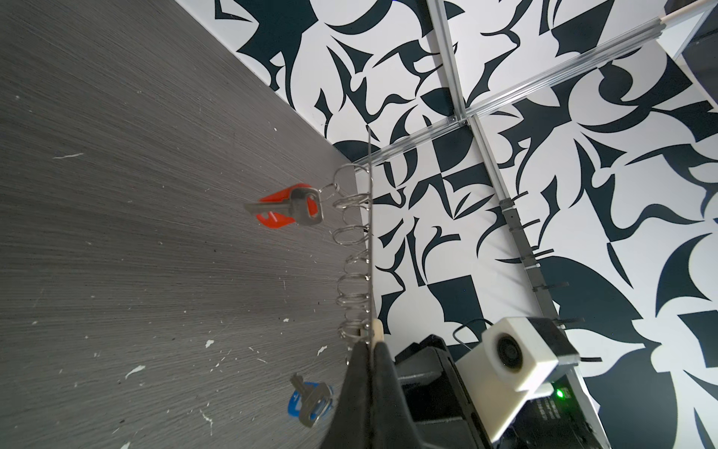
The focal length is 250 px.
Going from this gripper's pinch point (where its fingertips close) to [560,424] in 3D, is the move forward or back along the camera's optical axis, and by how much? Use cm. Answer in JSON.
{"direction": "forward", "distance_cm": 10.4}

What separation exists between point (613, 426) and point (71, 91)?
1.04m

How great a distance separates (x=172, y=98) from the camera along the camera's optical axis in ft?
1.22

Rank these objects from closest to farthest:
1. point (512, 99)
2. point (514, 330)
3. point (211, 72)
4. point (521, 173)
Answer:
point (514, 330), point (211, 72), point (521, 173), point (512, 99)

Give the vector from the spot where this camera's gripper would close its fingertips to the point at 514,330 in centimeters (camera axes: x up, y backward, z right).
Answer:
(-1.7, -6.4, 9.3)

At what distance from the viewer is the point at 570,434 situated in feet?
0.64

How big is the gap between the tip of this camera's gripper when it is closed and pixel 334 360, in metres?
0.50

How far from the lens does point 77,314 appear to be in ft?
0.75

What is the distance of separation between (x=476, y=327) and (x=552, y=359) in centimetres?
61.4

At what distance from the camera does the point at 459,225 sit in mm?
788

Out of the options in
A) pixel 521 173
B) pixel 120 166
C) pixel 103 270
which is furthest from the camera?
pixel 521 173

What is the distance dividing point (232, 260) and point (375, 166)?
2.264 feet

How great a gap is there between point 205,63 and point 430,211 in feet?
2.24

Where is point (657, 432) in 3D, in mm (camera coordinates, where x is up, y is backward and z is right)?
(-415, -509, 587)

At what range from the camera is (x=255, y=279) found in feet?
1.35

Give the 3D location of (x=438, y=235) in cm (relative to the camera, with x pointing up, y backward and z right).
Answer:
(-6.3, -81.0, 22.7)

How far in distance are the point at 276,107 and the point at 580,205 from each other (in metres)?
0.81

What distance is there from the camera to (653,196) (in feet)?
1.98

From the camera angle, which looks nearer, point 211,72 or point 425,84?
point 211,72

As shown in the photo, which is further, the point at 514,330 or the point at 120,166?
the point at 120,166

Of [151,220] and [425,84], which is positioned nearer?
[151,220]

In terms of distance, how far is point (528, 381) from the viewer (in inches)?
5.85

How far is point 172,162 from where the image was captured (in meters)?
0.34

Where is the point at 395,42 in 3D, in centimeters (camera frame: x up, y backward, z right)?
(38.7, -60.5, 6.6)

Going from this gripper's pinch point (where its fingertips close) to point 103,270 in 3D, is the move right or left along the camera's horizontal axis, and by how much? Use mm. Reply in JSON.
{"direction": "left", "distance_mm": 266}

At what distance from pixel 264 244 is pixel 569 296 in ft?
2.36

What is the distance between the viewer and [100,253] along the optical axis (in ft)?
0.83
